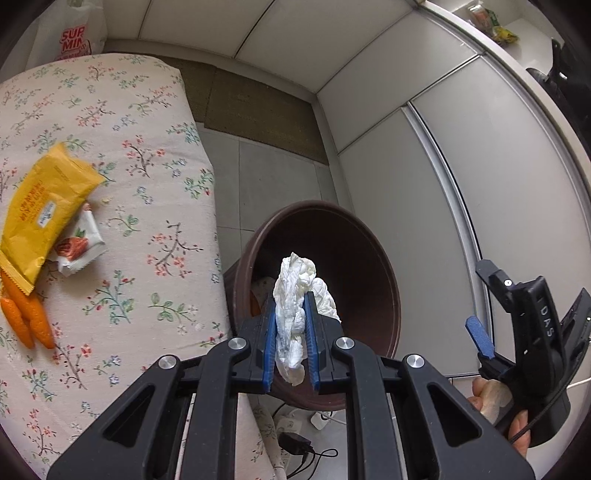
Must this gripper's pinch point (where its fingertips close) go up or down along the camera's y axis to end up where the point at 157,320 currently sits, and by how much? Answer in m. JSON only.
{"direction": "down", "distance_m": 0.032}

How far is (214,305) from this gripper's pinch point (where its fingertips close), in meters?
0.10

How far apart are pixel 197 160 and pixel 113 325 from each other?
20.3 centimetres

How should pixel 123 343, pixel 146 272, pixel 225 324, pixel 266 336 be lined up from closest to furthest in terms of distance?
pixel 266 336 → pixel 123 343 → pixel 146 272 → pixel 225 324

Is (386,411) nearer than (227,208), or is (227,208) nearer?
(386,411)

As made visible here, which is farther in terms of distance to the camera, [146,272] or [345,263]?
[345,263]

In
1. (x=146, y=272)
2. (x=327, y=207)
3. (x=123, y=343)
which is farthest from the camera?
(x=327, y=207)

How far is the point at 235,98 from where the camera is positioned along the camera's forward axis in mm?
685

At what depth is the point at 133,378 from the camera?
13.5 cm

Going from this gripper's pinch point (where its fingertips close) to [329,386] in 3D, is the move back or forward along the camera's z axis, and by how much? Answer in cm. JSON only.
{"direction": "back", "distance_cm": 7.0}

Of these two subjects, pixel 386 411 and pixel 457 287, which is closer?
pixel 386 411

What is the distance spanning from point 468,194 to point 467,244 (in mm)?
112

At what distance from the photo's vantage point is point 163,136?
222 millimetres

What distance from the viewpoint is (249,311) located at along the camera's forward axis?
188 mm

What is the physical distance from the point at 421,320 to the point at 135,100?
27.36 inches

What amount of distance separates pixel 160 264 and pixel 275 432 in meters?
0.34

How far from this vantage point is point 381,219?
59.3cm

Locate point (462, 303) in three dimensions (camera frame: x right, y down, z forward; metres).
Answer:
(0.374, 0.129, 0.382)

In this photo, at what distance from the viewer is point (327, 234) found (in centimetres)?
34.2

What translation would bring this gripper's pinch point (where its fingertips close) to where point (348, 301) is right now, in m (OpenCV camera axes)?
(0.102, 0.068, 0.263)

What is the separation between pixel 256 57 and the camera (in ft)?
2.15

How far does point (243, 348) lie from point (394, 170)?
62.1cm

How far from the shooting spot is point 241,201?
1.899 ft

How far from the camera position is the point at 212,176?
0.26 metres

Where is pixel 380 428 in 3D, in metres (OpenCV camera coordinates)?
(0.021, 0.044, 0.038)

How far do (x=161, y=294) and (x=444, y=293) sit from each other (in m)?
0.53

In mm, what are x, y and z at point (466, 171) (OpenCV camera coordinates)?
(400, -167, 387)
